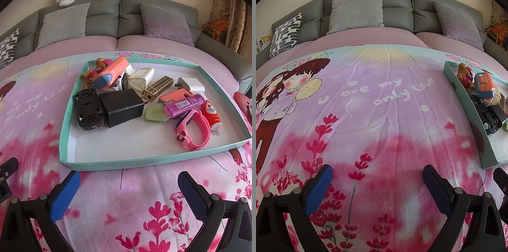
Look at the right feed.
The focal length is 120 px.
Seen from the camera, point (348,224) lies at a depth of 8 centimetres.
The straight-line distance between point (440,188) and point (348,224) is 9 centimetres.
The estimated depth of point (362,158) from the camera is 13 centimetres.
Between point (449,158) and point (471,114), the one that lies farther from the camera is point (471,114).
